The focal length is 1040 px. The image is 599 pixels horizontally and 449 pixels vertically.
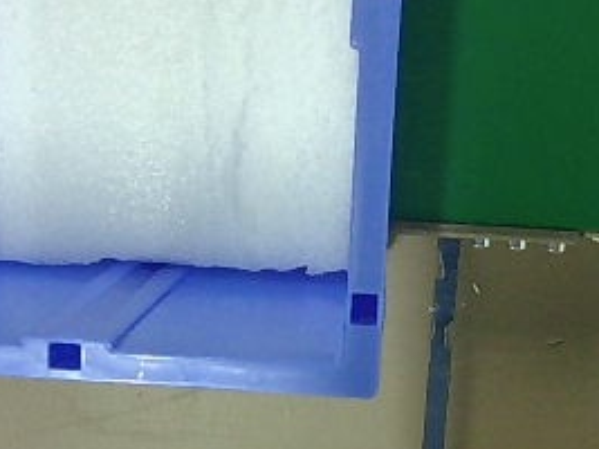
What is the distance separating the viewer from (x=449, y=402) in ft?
1.54

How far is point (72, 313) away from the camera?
373 millimetres

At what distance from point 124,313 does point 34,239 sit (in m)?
0.08

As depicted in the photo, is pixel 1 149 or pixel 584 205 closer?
pixel 584 205

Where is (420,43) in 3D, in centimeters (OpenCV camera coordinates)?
(4.4, -6.5, 37.7)

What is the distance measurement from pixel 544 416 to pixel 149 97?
225mm

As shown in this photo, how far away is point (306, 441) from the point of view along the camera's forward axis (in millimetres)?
478

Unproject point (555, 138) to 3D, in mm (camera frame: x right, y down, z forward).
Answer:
(93, -31, 378)

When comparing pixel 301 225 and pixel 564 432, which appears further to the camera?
pixel 564 432

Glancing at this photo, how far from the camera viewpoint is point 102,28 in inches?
16.74

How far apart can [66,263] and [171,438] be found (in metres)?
0.10

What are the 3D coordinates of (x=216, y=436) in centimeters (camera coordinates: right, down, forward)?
(-3.9, 9.9, 48.1)

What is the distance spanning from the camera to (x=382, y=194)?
0.32 metres

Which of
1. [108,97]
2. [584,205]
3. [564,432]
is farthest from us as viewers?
[564,432]

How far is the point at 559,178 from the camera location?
379 millimetres

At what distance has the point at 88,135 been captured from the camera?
0.43m

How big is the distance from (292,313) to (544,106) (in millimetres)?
120

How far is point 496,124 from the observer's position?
379mm

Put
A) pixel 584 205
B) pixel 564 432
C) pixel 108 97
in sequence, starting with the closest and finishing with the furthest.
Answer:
1. pixel 584 205
2. pixel 108 97
3. pixel 564 432

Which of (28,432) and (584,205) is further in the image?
(28,432)

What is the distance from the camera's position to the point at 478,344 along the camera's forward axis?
0.47 m

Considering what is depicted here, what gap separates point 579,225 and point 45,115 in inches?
8.54

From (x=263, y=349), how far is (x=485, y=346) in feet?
0.50
